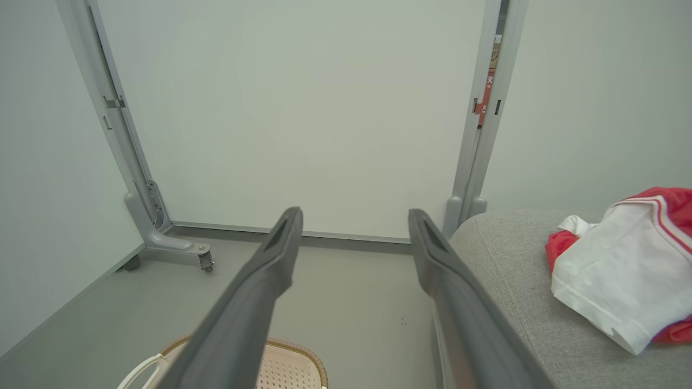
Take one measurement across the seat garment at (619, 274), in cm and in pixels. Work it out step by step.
Actual span ≈ 13.2 cm
Endpoints: (619, 201), (619, 344)
Span in the image = 344 - 201 = 143 px
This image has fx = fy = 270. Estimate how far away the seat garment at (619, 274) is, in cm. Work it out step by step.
Depth = focal length × actual span / span in the image = 270 × 13.2 / 143 = 24.9 cm
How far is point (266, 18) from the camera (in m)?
0.617
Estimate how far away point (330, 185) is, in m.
0.787
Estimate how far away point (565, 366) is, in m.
0.234
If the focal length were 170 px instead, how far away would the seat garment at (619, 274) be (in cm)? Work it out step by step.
Depth = focal length × actual span / span in the image = 170 × 13.2 / 143 = 15.7 cm
